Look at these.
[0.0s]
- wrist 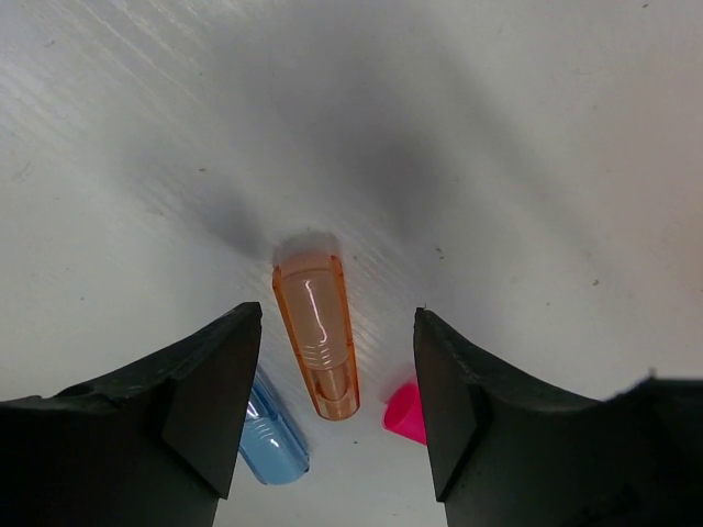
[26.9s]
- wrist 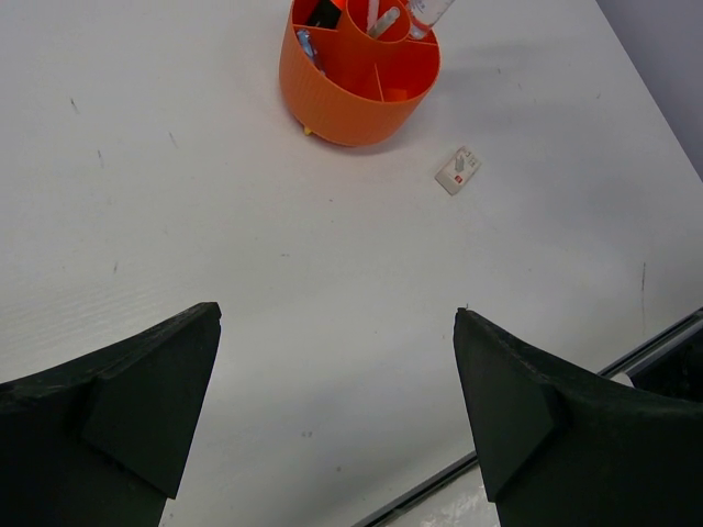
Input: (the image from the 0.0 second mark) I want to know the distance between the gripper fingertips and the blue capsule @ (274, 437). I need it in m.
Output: about 0.083 meters
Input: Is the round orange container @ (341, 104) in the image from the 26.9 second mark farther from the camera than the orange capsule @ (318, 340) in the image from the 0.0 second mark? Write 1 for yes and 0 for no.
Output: 1
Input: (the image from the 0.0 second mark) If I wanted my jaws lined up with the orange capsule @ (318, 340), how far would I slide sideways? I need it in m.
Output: left 0.007 meters
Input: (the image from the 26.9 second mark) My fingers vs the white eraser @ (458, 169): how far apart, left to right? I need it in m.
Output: right 0.124 meters
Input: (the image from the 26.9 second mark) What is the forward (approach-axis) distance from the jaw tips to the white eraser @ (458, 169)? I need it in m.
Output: about 0.312 meters
